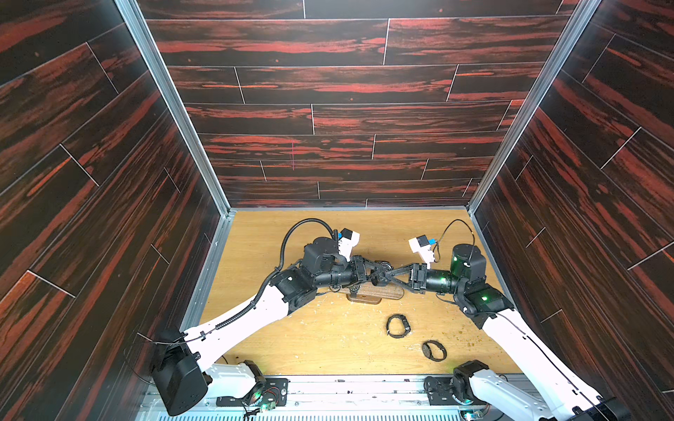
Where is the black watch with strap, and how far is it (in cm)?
(407, 328), 83.8 cm
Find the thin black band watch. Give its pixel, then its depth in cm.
(425, 348), 81.5 cm
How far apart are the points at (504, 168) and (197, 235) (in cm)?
125.6
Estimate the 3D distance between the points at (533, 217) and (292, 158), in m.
0.88
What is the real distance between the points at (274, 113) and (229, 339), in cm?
74.6
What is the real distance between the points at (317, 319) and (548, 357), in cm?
62.9
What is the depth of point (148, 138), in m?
0.77
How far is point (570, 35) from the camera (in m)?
0.71
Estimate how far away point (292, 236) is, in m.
0.70
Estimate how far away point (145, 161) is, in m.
0.75
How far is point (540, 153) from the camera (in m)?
0.84
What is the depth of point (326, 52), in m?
0.74
